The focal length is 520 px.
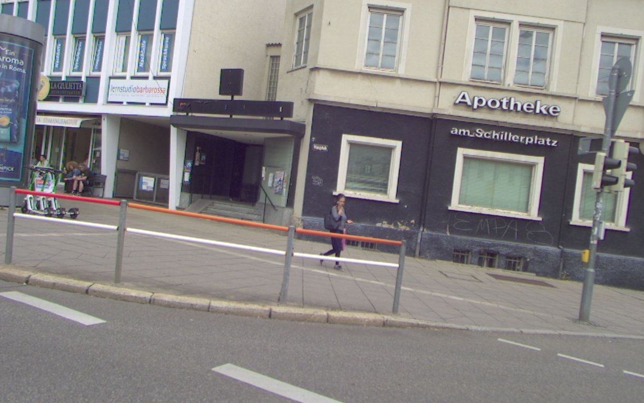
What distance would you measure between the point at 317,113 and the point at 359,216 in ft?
10.7

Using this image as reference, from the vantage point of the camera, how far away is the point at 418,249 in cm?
1569

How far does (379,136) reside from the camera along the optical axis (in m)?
15.8

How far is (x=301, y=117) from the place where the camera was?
16.4 m

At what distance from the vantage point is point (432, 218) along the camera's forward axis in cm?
1574

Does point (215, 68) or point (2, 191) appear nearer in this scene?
point (2, 191)

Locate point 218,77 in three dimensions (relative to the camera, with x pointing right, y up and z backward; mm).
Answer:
(-3981, 4547, -19888)

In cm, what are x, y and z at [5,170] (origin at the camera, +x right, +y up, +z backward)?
(-829, 78, -1354)

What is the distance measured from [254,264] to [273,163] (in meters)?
7.75

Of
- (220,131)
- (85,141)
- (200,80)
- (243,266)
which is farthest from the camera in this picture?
(85,141)

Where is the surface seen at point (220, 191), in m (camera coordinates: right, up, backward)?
(-3.98, 0.38, -20.46)

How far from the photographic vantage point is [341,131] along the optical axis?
15.8 m

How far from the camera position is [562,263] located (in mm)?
15723

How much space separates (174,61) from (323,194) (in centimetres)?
721

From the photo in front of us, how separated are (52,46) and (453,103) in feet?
54.7

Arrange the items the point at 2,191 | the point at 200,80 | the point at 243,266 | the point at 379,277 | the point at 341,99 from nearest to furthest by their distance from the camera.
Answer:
the point at 243,266 < the point at 379,277 < the point at 2,191 < the point at 341,99 < the point at 200,80

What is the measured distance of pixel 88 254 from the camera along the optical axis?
28.0 feet

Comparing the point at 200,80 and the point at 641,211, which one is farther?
the point at 200,80

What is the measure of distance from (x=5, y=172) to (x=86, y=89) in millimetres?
7783

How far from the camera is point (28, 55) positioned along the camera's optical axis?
1365 centimetres

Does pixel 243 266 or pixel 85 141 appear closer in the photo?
pixel 243 266

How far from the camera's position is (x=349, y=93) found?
622 inches

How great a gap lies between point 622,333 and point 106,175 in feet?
58.9
